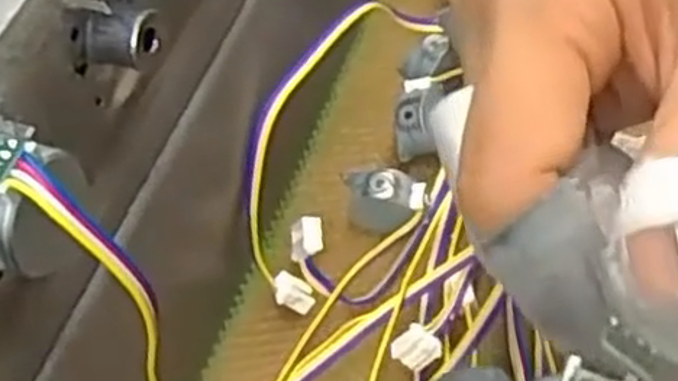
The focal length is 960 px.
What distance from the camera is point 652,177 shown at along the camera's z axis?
0.490 ft

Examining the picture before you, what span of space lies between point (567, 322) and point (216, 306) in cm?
19.5

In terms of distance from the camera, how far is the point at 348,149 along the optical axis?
0.365 meters

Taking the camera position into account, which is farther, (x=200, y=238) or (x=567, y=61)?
(x=200, y=238)

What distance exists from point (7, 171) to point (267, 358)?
0.168m

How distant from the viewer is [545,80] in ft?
0.495

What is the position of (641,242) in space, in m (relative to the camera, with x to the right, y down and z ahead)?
(0.045, 0.008, 0.140)

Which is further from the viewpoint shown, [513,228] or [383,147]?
[383,147]

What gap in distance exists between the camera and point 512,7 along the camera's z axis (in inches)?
6.11

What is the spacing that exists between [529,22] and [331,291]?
18.5 centimetres

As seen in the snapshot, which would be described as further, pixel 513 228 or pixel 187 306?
pixel 187 306

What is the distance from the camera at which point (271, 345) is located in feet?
1.066

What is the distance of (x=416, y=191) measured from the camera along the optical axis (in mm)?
334

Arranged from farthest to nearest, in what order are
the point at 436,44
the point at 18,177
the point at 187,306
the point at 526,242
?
the point at 436,44
the point at 187,306
the point at 18,177
the point at 526,242

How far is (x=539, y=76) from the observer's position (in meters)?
0.151

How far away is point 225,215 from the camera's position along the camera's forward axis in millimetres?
332

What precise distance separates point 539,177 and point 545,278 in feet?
0.052

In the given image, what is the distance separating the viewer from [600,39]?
155 millimetres

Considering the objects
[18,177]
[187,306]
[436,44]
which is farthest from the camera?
[436,44]

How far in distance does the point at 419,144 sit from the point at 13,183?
0.203m

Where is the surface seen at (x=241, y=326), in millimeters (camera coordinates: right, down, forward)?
(-33, 46, 324)

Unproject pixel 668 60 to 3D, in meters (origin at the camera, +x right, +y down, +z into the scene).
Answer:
(0.056, -0.022, 0.163)
